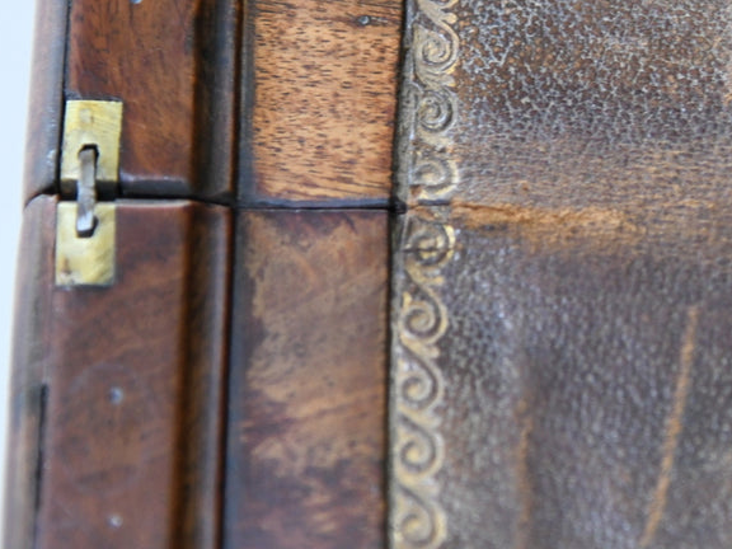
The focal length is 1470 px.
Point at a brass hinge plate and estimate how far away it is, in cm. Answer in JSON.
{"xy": [88, 192], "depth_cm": 28.5}
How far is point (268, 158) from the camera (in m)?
0.296
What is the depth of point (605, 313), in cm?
29.2
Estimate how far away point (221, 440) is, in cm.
28.2
